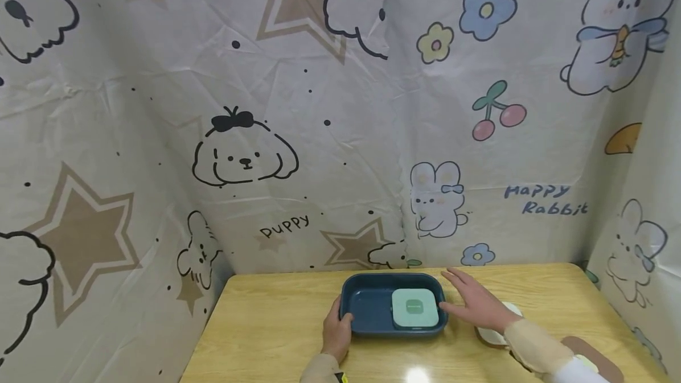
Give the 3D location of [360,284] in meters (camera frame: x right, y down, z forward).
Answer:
(0.053, 0.274, 0.747)

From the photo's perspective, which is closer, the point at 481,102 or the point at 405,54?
the point at 405,54

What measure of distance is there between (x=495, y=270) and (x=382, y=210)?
39.1 centimetres

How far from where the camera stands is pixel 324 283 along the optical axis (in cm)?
82.1

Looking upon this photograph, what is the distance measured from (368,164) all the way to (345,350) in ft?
1.433

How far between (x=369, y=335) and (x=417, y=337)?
0.112m

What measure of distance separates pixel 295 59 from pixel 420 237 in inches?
21.81

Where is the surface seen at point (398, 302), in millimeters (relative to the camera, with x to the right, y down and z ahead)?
(145, 309, 708)

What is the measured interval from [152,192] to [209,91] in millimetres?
277

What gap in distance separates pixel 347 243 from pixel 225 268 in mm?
412

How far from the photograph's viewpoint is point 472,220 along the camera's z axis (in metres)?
0.732

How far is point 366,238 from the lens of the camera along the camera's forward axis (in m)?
0.752

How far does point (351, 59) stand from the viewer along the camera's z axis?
1.618 ft

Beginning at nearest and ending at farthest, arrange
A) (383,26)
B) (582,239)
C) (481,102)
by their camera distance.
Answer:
(383,26) → (481,102) → (582,239)

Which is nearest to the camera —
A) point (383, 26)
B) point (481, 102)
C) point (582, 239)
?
point (383, 26)

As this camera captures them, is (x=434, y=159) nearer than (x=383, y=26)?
No

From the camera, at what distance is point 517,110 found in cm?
56.7

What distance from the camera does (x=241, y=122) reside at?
586 millimetres

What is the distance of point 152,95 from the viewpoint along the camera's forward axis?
548 millimetres

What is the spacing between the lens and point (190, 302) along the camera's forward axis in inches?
27.31

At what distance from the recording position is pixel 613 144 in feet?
1.930

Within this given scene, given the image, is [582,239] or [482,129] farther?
[582,239]

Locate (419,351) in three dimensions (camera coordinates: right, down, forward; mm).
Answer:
(177, 394, 625)
